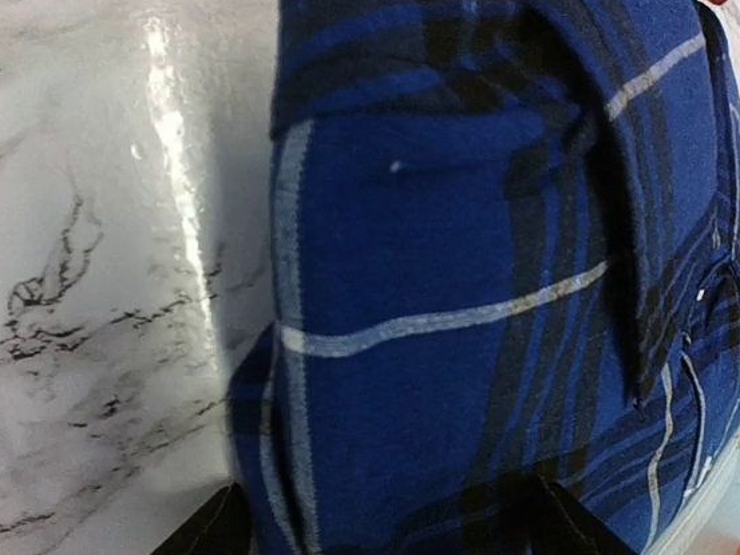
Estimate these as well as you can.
Q: So is the spot at pixel (644,102) further from the camera than 10 cm, would you say?
[A] Yes
[B] No
A: [B] No
Q: Checking: how far is the spot at pixel (502,463) from my camera right now?
[A] 18.4 cm
[B] 12.1 cm
[C] 7.9 cm
A: [C] 7.9 cm
Q: Let me know the depth of the spot at pixel (470,480).
[A] 7.7 cm
[B] 21.0 cm
[C] 34.7 cm
[D] 12.7 cm
A: [A] 7.7 cm
Q: Range to the spot at pixel (511,55)?
[A] 6.2 cm
[B] 9.2 cm
A: [A] 6.2 cm
Q: Give me the depth of the spot at pixel (428,433).
[A] 12.9 cm
[B] 3.7 cm
[C] 6.9 cm
A: [C] 6.9 cm
Q: Estimate how far from the lens the spot at pixel (577,240) is.
[A] 5.0 cm
[B] 7.2 cm
[C] 3.5 cm
[D] 2.4 cm
A: [B] 7.2 cm
Q: Distance of the spot at pixel (458,237) from the lens?
[A] 6.1 cm
[B] 2.8 cm
[C] 13.2 cm
[D] 1.3 cm
A: [A] 6.1 cm
